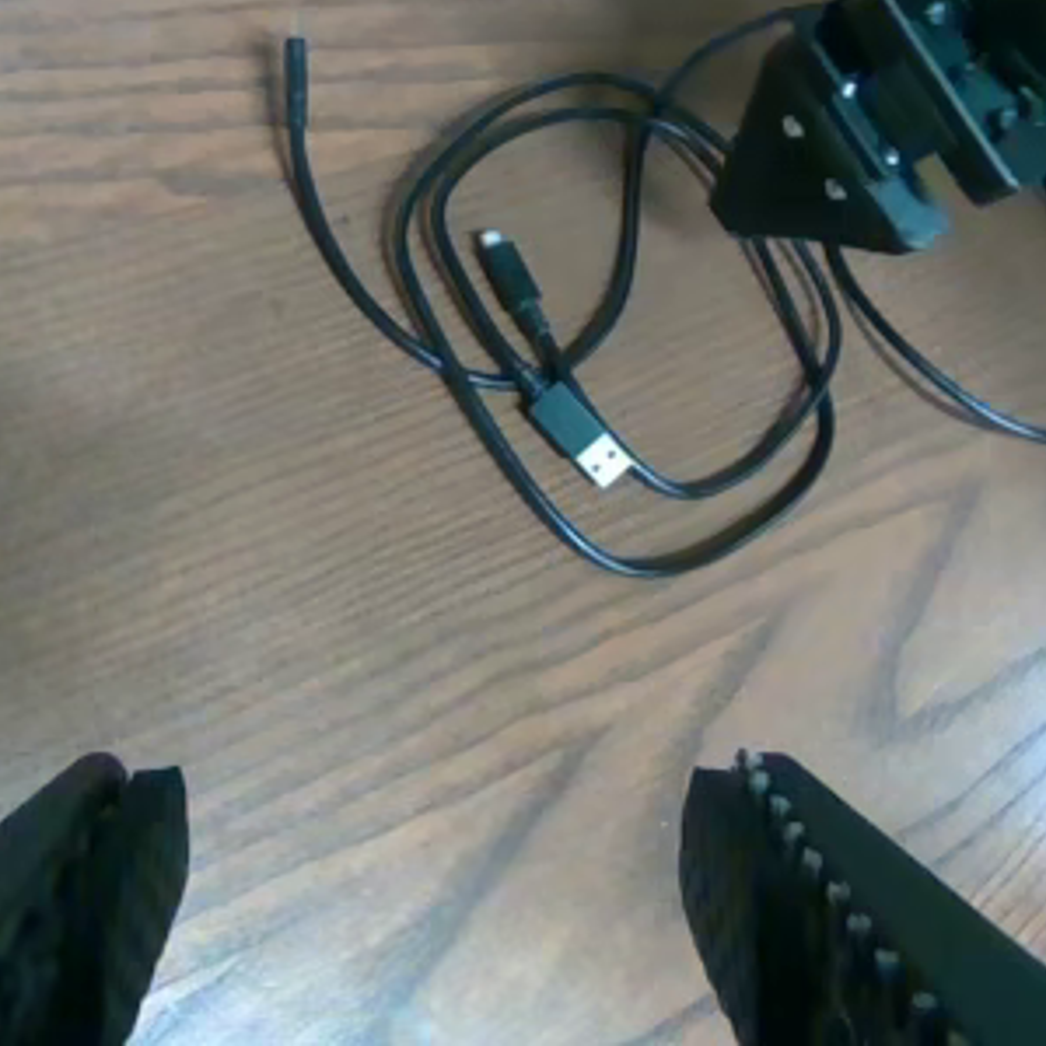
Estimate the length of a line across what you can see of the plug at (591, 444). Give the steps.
Real size ~ 3.4 cm
Endpoints: (542, 396), (622, 475)
Apparent size = sqrt((622 - 542)**2 + (475 - 396)**2) = 112 px
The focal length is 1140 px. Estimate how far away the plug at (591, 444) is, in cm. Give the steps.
Depth = focal length * real size / apparent size = 1140 * 3.4 / 112 = 34.6 cm
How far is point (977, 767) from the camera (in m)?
0.363
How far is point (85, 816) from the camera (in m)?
0.084
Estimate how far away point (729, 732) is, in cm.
32.9
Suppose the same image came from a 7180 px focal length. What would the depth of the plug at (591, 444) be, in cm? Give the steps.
Depth = focal length * real size / apparent size = 7180 * 3.4 / 112 = 218.0 cm
